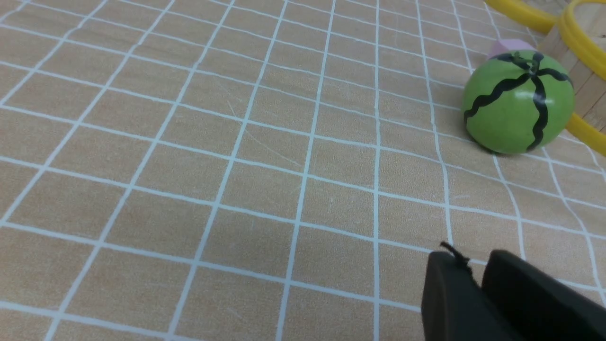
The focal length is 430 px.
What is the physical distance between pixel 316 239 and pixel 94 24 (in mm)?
246

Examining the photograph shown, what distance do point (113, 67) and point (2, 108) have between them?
0.245 feet

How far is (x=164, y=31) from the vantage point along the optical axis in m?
0.349

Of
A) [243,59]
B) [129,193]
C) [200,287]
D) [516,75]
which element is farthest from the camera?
[243,59]

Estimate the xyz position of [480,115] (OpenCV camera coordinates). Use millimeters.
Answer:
(127, -44, 311)

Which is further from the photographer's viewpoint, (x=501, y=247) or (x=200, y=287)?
(x=501, y=247)

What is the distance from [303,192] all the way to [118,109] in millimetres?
130

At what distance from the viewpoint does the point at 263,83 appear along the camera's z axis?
332 millimetres

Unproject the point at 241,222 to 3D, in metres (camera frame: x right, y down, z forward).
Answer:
(-0.035, 0.026, 0.238)

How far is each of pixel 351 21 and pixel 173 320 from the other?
1.149 ft

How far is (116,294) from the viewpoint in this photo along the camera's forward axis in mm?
196

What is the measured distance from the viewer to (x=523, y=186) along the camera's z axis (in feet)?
1.034

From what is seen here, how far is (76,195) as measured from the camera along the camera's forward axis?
0.226m

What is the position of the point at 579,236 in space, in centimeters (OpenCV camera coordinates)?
(18.7, 4.1, 29.2)

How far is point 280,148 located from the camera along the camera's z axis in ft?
0.936

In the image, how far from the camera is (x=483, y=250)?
264 mm

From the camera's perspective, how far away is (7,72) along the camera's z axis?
0.903 feet

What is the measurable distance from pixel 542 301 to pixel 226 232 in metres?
0.169

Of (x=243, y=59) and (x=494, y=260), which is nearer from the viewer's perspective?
(x=494, y=260)

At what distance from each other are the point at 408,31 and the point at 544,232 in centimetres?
25.8

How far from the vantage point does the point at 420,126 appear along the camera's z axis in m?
0.339

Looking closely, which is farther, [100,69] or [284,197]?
[100,69]

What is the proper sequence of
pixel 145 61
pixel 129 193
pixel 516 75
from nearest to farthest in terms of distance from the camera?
pixel 129 193, pixel 516 75, pixel 145 61
